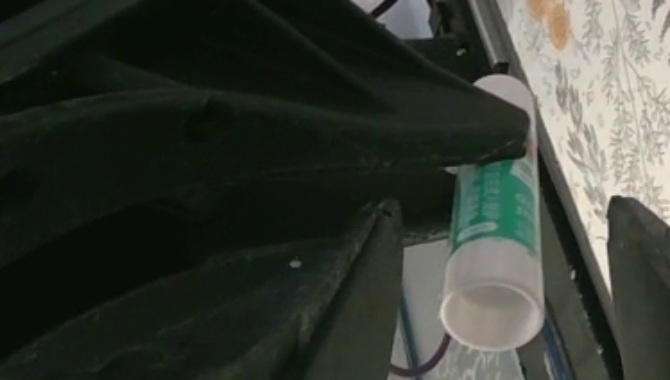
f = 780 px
For my depth test, please say which of the surface at (253, 120) and the surface at (17, 95) is the farther object.
The surface at (253, 120)
Check which of the surface at (438, 88) and the surface at (337, 119) is farther from the camera.
The surface at (438, 88)
i need the depth for the surface at (126, 228)
(Unit: millimetres)
Approx. 162 millimetres
Find the depth of the surface at (15, 112). (Unit: millimetres)
Approx. 123 millimetres
